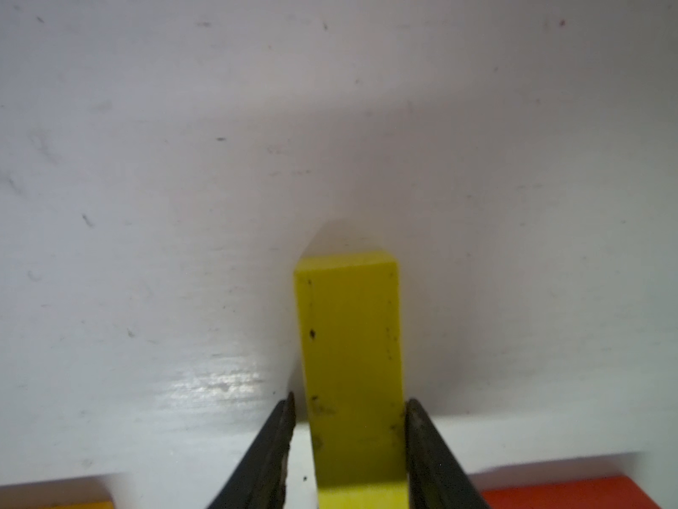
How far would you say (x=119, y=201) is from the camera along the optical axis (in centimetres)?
7.9

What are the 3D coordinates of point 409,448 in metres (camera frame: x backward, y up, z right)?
(-0.084, -0.053, 0.020)

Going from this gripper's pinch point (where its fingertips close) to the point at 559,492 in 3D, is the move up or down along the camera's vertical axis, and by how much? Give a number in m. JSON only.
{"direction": "down", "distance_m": 0.032}

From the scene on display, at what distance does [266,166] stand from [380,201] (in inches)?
1.33

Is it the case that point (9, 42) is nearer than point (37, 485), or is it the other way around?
point (9, 42)

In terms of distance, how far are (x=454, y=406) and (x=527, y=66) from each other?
0.10m

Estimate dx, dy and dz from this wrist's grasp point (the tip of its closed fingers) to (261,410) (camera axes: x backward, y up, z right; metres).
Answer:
(-0.002, 0.001, -0.027)

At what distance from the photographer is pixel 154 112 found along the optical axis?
75mm

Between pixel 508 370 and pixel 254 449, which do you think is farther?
pixel 508 370

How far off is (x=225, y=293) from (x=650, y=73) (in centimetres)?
13.7

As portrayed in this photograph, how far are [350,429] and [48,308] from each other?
9.4 cm

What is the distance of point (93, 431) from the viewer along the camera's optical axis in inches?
3.67

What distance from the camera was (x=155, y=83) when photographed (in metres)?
0.07

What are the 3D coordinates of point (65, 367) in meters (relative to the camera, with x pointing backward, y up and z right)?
(-0.088, -0.032, -0.084)

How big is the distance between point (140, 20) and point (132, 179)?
0.04 m

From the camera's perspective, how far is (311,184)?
0.08 metres

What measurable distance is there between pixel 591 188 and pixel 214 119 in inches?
4.39

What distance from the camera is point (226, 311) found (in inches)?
3.51

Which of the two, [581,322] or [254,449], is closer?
[254,449]

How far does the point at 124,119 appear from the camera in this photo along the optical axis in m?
0.07

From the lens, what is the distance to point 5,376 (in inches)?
3.45

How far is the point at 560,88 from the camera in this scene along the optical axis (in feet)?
0.26

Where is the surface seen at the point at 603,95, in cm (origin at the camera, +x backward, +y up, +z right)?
(-8.1, 4.2, 7.6)

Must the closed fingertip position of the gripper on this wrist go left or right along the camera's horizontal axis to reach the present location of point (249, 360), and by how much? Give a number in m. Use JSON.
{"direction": "left", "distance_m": 0.030}

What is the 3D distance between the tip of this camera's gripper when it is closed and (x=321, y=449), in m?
0.01
